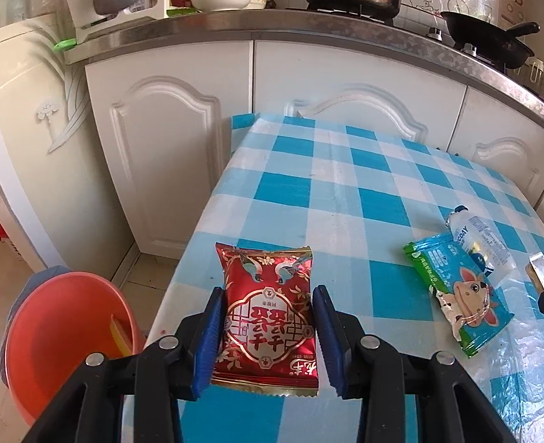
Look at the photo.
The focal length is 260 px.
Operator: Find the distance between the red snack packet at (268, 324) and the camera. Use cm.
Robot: 10.4 centimeters.
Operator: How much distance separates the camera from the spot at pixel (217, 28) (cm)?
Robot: 33.7 centimeters.
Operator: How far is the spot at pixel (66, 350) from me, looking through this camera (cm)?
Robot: 27.7 centimeters.
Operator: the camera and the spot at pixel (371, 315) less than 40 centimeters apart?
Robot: Yes.
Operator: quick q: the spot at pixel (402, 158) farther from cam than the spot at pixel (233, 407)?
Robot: Yes.
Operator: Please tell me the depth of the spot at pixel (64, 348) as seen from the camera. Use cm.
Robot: 27.5 centimeters.
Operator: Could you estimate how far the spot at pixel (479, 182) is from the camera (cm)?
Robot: 36.0 centimeters.
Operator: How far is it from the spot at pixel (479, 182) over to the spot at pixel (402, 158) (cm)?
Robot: 17.5 centimeters.
